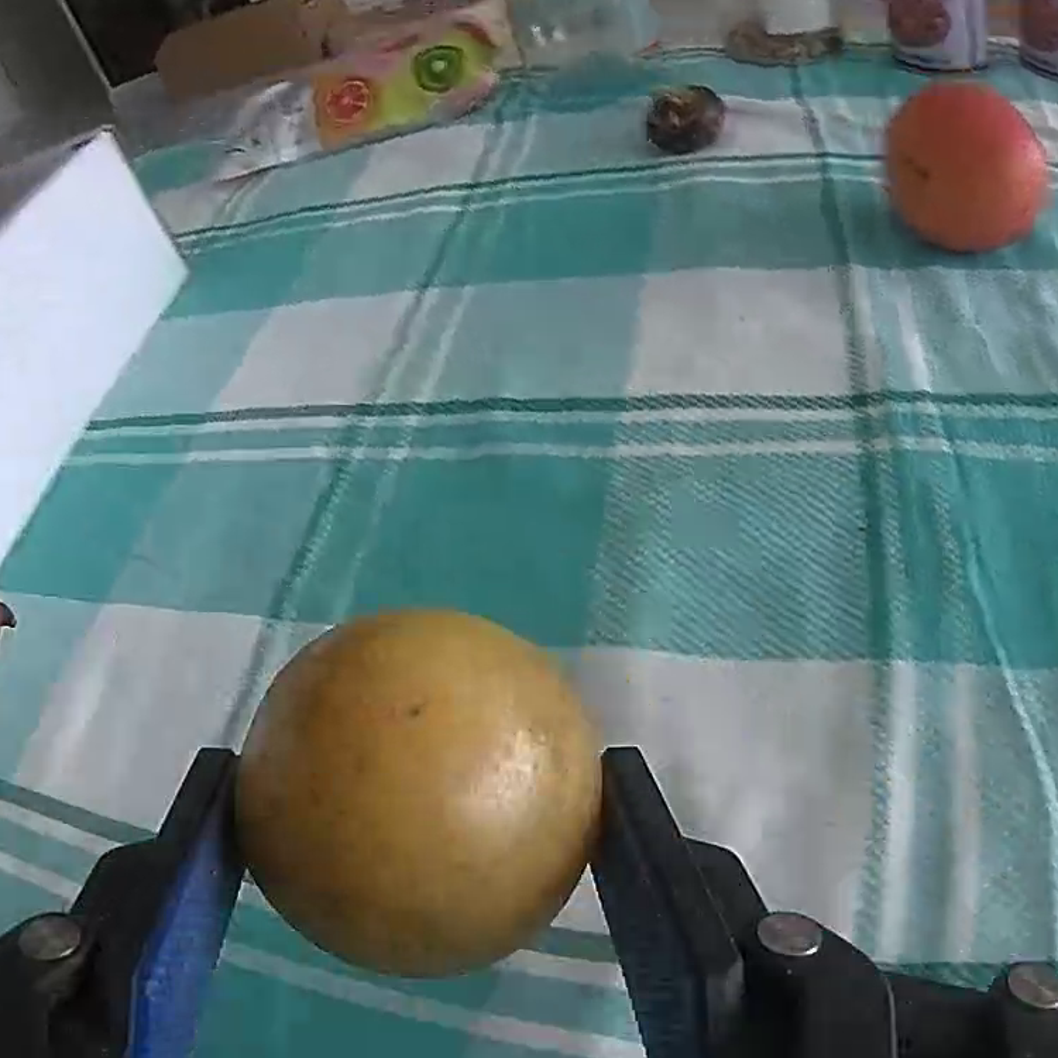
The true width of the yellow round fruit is 4.3 cm.
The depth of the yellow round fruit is 8.8 cm.
